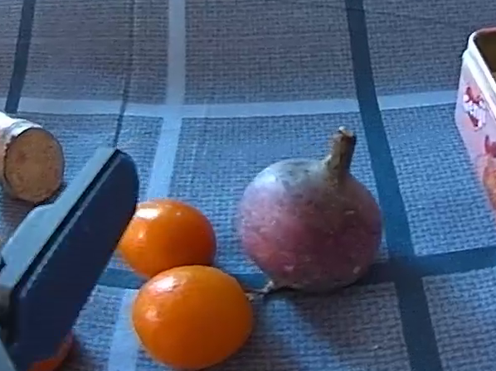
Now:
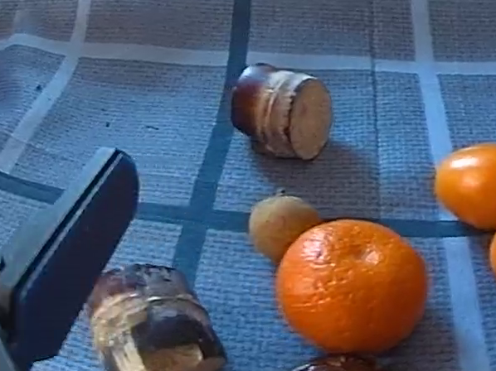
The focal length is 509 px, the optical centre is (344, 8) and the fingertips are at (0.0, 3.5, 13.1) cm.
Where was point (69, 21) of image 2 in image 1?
out of view
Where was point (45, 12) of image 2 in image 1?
out of view
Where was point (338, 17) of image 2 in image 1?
[100, 61]
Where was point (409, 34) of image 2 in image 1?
[163, 76]
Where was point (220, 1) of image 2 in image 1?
[5, 49]
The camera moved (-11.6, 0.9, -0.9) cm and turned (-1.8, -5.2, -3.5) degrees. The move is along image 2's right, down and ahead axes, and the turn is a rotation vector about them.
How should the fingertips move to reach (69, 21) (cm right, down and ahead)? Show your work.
Match in image 1: out of view, so can't triangulate
Estimated depth: about 28.8 cm
Right of the camera: about -17.4 cm
Down from the camera: about 0.8 cm
Offset = (right, down, depth) - fingertips = (-17.4, 0.8, 28.8) - (0.0, 3.5, 13.1) = (-17.4, -2.7, 15.7) cm
If I closed now, would that point be between the fingertips? no
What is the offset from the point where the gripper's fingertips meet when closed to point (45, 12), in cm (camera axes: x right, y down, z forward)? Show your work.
Match in image 1: out of view, so can't triangulate
Estimated depth: about 29.1 cm
Right of the camera: about -19.5 cm
Down from the camera: about 0.3 cm
Offset = (right, down, depth) - fingertips = (-19.5, 0.3, 29.1) - (0.0, 3.5, 13.1) = (-19.5, -3.2, 16.0) cm
If I closed now, would that point be between the fingertips? no
